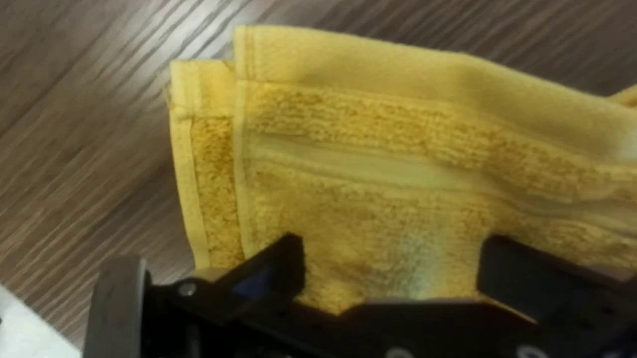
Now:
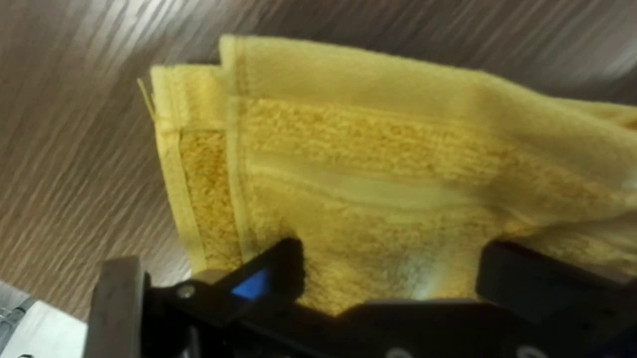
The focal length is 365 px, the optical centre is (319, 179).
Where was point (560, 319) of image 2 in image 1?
on the gripper
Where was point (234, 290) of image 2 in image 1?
on the gripper
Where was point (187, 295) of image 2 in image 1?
on the gripper
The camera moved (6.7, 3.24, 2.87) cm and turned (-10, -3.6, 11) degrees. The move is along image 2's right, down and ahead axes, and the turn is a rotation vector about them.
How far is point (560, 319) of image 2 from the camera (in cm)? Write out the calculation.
Same point in image 1: it moves with the camera, so can't triangulate
Depth ~ 7.8 cm
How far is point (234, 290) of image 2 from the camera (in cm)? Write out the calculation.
Same point in image 1: it moves with the camera, so can't triangulate
Depth ~ 10.1 cm
